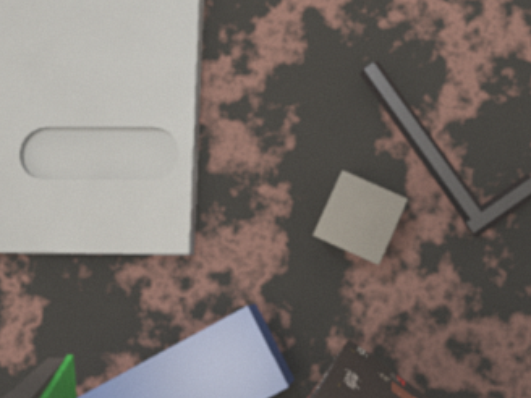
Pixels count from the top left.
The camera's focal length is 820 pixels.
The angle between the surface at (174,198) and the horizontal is 0°.
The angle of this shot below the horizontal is 80°.
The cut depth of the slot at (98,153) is 0.4 cm.
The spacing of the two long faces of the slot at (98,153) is 2.2 cm.
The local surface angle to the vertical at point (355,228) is 90°.
